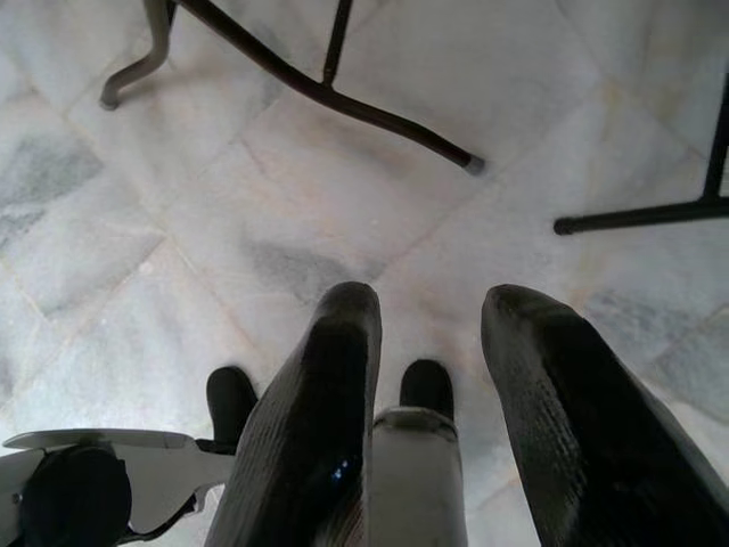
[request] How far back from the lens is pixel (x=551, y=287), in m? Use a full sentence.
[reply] Pixel (x=551, y=287) is at a depth of 0.627 meters.
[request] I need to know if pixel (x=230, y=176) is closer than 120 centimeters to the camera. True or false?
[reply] true
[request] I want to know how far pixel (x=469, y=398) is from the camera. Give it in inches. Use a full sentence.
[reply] In camera coordinates, pixel (x=469, y=398) has a depth of 24.5 inches.
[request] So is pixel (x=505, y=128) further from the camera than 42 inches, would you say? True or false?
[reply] false
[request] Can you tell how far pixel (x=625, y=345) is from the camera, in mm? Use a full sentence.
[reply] From where the picture was taken, pixel (x=625, y=345) is about 606 millimeters away.
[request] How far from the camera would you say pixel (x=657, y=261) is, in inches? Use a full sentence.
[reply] The range from the camera to pixel (x=657, y=261) is 24.1 inches.
